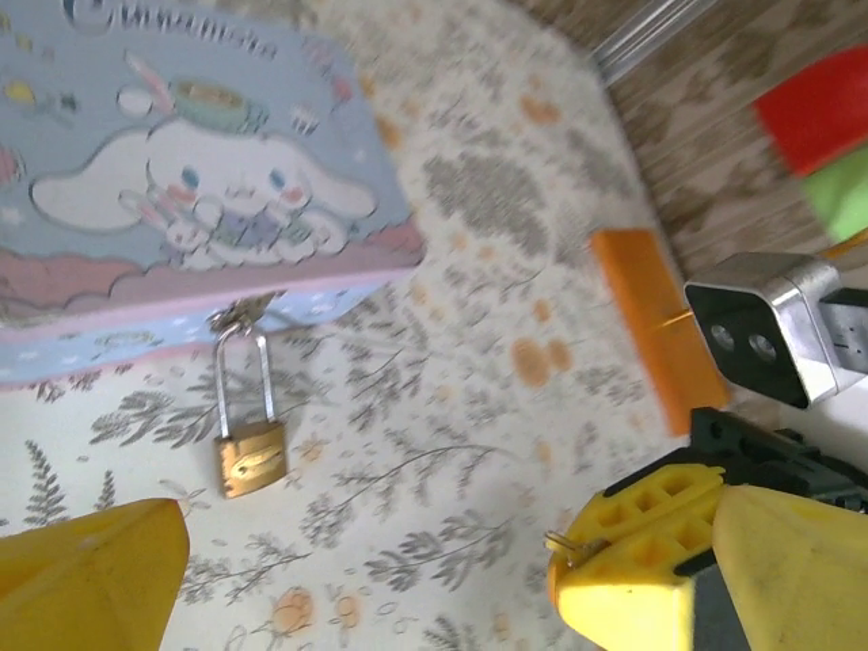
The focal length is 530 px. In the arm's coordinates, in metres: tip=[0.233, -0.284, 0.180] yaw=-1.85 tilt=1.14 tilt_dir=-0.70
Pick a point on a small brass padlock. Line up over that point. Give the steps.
Small brass padlock: at (252, 460)
Spot straight below the gripper: (170, 582)
Gap right in the picture ~ 0.017 m
Gap up in the picture ~ 0.046 m
Picture right, in the arm's axes = (cos(yaw), sin(yaw)) = (cos(-1.85), sin(-1.85)) = (-0.276, -0.961)
Picture up, in the arm's axes = (-sin(yaw), cos(yaw)) = (0.961, -0.276)
Move = gap right * picture right + gap up * picture up = 0.017 * (-0.276, -0.961) + 0.046 * (0.961, -0.276) = (0.040, -0.029) m
Target = tip + move = (0.233, -0.284) + (0.040, -0.029) = (0.273, -0.313) m
Length of the move = sqrt(0.040**2 + (-0.029)**2) = 0.049 m
Lined up before moving (within 0.02 m)? 0.049 >= 0.02, so no
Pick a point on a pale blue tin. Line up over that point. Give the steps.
Pale blue tin: at (163, 176)
Spot straight below the gripper: (170, 582)
Gap right in the picture ~ -0.053 m
Gap up in the picture ~ 0.119 m
Picture right, in the arm's axes = (cos(yaw), sin(yaw)) = (cos(-1.85), sin(-1.85)) = (-0.276, -0.961)
Picture up, in the arm's axes = (-sin(yaw), cos(yaw)) = (0.961, -0.276)
Move = gap right * picture right + gap up * picture up = -0.053 * (-0.276, -0.961) + 0.119 * (0.961, -0.276) = (0.129, 0.018) m
Target = tip + move = (0.233, -0.284) + (0.129, 0.018) = (0.362, -0.266) m
Length of the move = sqrt(0.129**2 + 0.018**2) = 0.130 m
Lined up before moving (within 0.02 m)? 0.130 >= 0.02, so no
